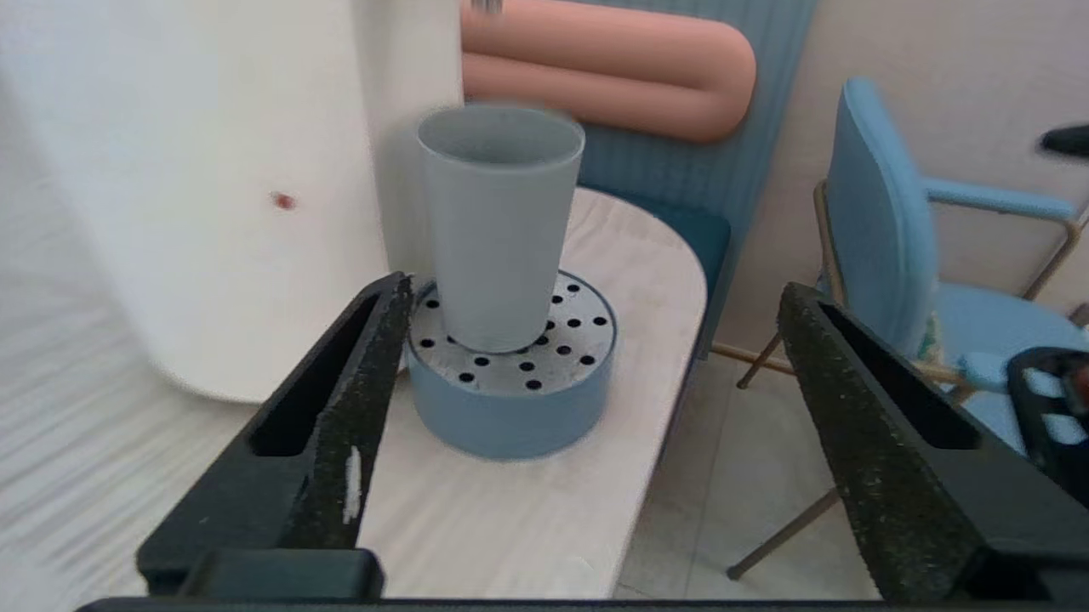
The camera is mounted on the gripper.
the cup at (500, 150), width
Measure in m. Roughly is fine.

About 0.07 m.

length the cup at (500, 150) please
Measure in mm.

Around 131 mm, longest side.

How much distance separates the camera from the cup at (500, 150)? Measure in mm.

299 mm from the camera.

